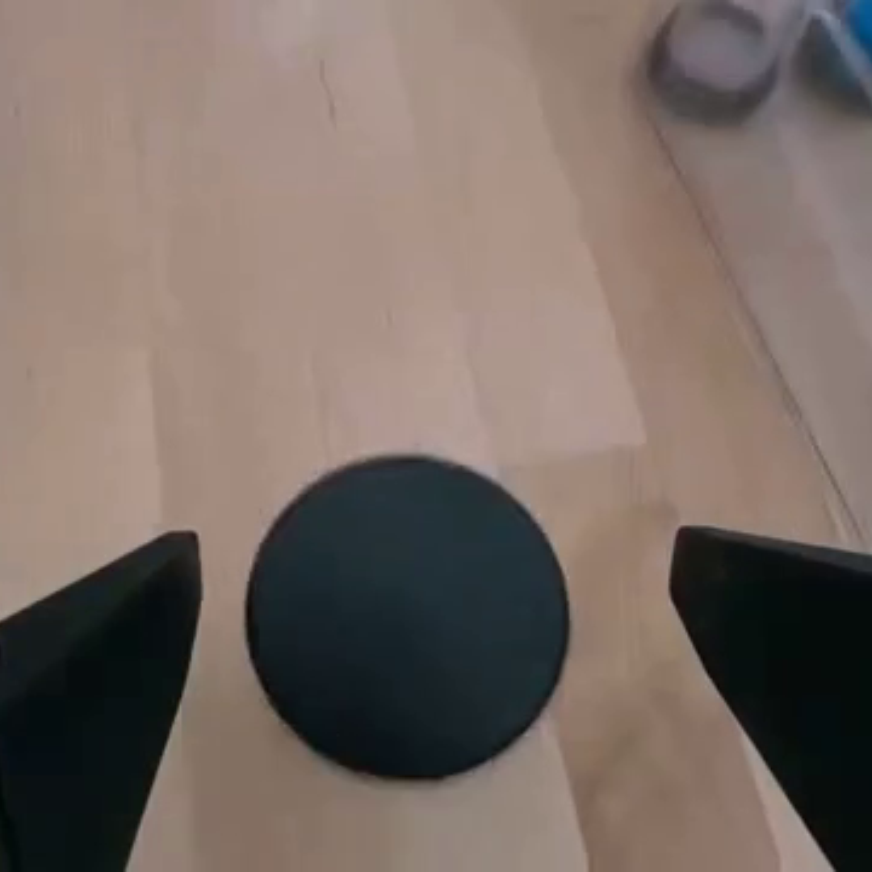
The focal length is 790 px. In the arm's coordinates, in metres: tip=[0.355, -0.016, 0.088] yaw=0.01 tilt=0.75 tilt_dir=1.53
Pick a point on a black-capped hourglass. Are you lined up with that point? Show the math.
Black-capped hourglass: pixel (408, 616)
Where the gripper would land if lowered vertically: (446, 572)
Error right in the image ≈ -0.006 m
Error up in the image ≈ -0.006 m
Image right, in the arm's axes = (cos(yaw), sin(yaw)) = (cos(0.01), sin(0.01)) = (1.000, 0.010)
Image up, in the arm's axes = (-sin(yaw), cos(yaw)) = (-0.010, 1.000)
Move = error right · image right + error up · image up = -0.006 · (1.000, 0.010) + (-0.006) · (-0.010, 1.000) = (-0.006, -0.006) m
New position = tip + move = (0.355, -0.016) + (-0.006, -0.006) = (0.349, -0.022) m
Length of the move = √((-0.006)² + (-0.006)²) = 0.008 m
Lined up (within 0.02 m)? 0.008 < 0.02, so yes
